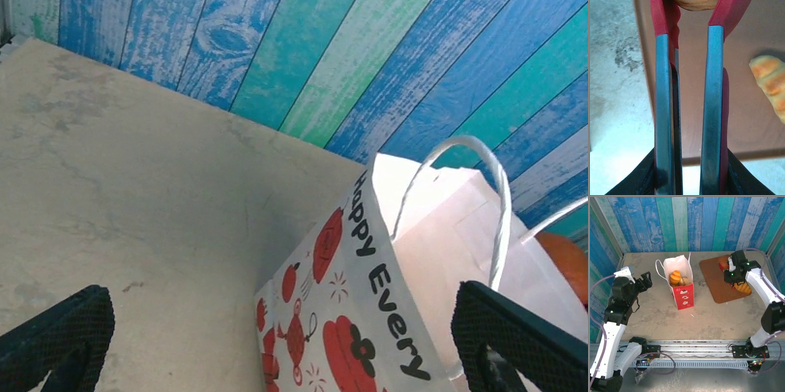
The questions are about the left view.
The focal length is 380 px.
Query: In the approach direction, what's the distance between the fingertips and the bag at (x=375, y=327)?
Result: Roughly 8.5 centimeters ahead of the tips.
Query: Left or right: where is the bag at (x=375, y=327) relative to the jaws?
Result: I'd say right.
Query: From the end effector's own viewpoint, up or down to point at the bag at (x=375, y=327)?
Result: Shift down, then it points at the bag at (x=375, y=327).
